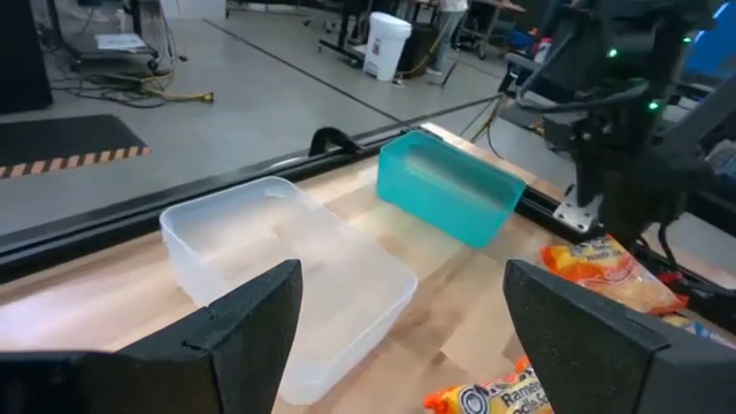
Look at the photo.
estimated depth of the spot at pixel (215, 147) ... 2.1 m
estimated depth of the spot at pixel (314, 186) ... 0.5 m
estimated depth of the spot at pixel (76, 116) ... 2.0 m
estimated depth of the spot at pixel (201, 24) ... 4.0 m
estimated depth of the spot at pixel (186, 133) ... 2.2 m
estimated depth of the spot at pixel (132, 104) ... 2.3 m
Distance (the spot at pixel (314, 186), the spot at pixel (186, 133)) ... 2.0 m
